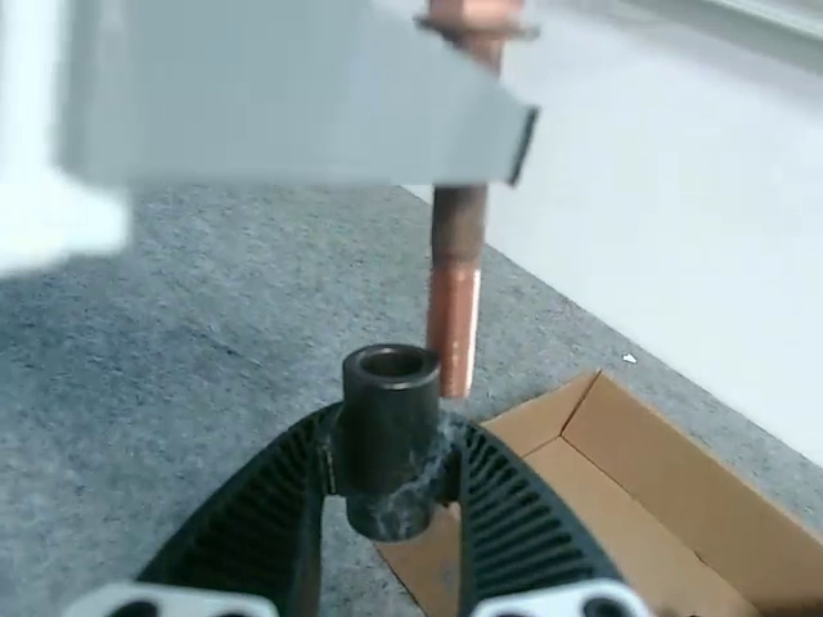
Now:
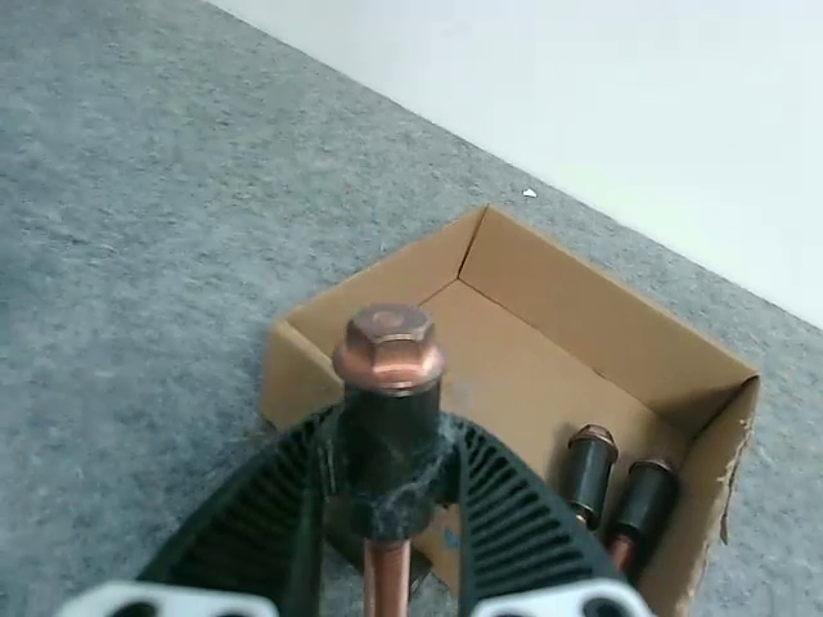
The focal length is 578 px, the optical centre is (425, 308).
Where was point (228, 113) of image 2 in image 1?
[363, 252]
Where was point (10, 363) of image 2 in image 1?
[166, 456]
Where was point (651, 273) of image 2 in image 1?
[752, 457]
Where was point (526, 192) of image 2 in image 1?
[626, 357]
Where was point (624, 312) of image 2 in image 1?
[733, 500]
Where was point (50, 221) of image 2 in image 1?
[212, 331]
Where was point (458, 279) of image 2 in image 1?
[560, 436]
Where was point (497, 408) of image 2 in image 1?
hidden
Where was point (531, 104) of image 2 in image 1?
[638, 276]
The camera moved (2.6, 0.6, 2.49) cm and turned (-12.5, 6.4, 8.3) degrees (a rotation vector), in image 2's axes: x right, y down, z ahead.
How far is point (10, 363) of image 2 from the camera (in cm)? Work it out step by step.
Match in image 1: (166, 456)
Lens distortion: small
With the camera's turn undone = (166, 456) rotated by (12.5, -6.4, -8.3) degrees = (112, 372)
Disparity in x = 112 - 10 = 102 px
Pixels from centre = 112 - 425 = -313 px
Depth = (focal length * move right - pixels from centre * move ahead) / disparity = (578 * 2.6 - (-313) * 2.49) / 102 = (1502.8 - (-779.37)) / 102 = 2282.17 / 102 = 22.4 cm
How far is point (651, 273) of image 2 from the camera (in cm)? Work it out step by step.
Match in image 1: (752, 457)
Lens distortion: small
With the camera's turn undone = (752, 457) rotated by (12.5, -6.4, -8.3) degrees = (673, 283)
Disparity in x = 673 - 651 = 22 px
Pixels from centre = 673 - 425 = 248 px
Depth = (focal length * move right - pixels from centre * move ahead) / disparity = (578 * 2.6 - 248 * 2.49) / 22 = (1502.8 - 617.52) / 22 = 885.28 / 22 = 40.2 cm
